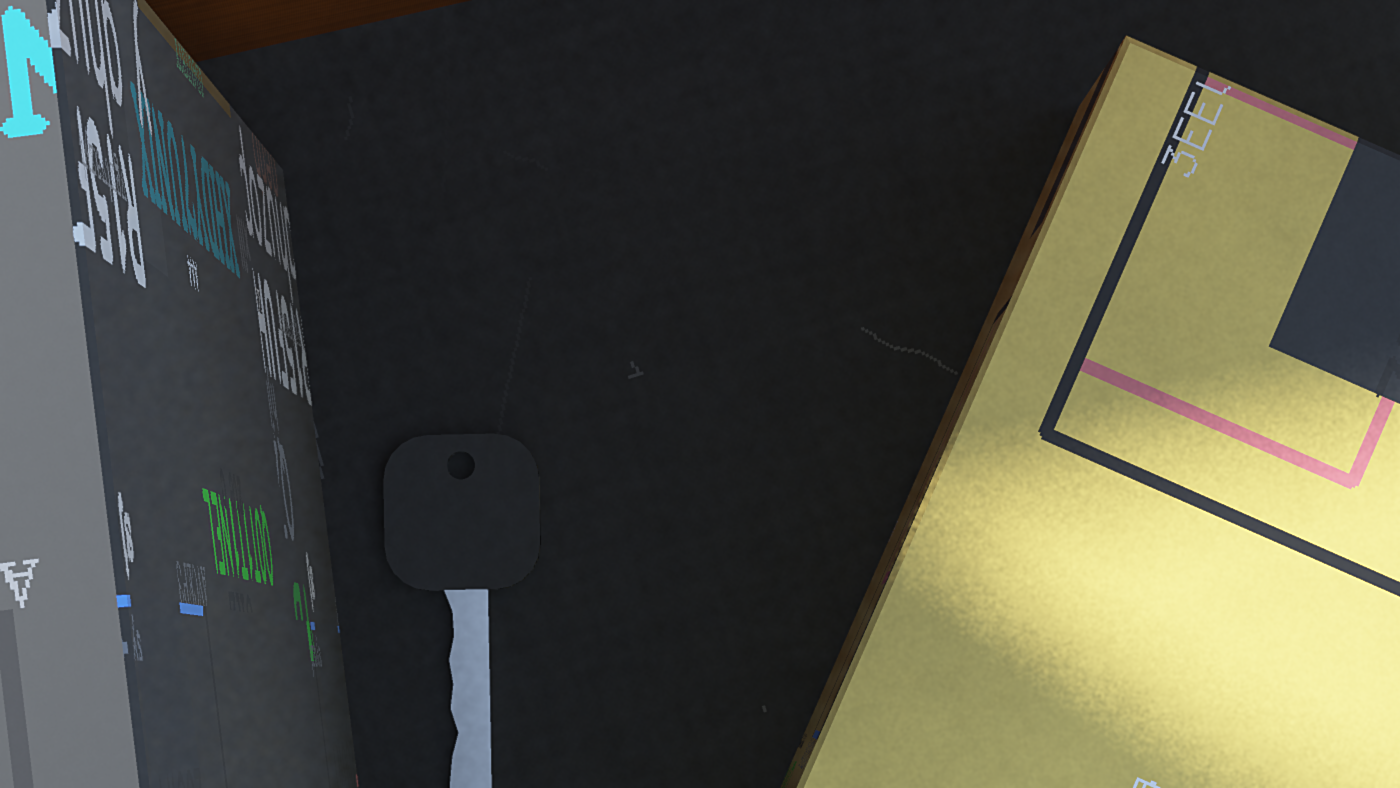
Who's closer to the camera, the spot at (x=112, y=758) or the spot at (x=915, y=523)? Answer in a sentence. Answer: That's the spot at (x=112, y=758).
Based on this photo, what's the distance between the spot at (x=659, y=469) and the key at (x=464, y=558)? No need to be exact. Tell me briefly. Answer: Somewhere around 30 mm.
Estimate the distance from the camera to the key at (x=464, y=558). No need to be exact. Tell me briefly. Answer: Approximately 580 mm.
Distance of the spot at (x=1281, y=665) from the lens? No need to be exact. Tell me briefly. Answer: Somewhere near 516 mm.
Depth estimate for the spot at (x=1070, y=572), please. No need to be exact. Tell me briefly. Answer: Depth: 517 mm.
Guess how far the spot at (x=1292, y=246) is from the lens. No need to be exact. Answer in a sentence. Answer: It's 520 mm away.
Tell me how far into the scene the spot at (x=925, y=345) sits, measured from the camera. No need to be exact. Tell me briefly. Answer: 585 mm or so.
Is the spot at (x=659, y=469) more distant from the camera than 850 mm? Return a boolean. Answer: False
